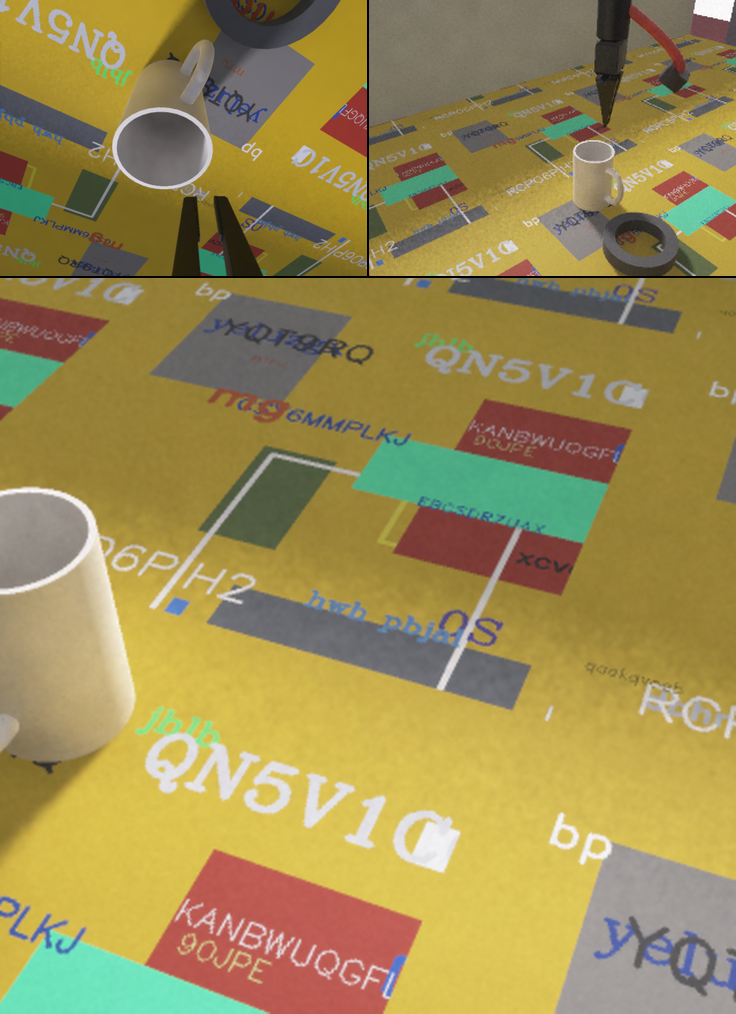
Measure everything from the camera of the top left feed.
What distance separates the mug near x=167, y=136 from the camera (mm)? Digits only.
252
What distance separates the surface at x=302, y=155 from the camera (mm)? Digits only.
308
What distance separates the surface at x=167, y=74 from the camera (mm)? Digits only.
208
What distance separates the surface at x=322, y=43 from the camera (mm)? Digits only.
237
